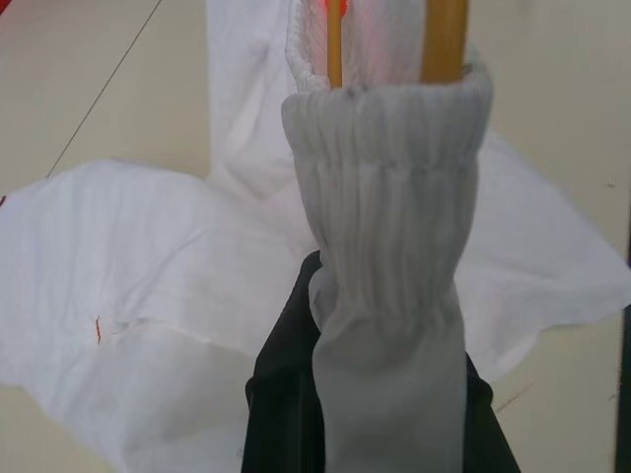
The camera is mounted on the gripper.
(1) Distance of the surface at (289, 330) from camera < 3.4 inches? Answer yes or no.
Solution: yes
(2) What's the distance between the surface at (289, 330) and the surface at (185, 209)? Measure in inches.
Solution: 5.6 inches
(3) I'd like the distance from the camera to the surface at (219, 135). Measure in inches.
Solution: 9.0 inches
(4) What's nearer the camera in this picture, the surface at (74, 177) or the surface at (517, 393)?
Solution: the surface at (517, 393)
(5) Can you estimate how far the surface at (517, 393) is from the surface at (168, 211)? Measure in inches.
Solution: 7.0 inches
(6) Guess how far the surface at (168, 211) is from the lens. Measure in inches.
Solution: 7.6 inches
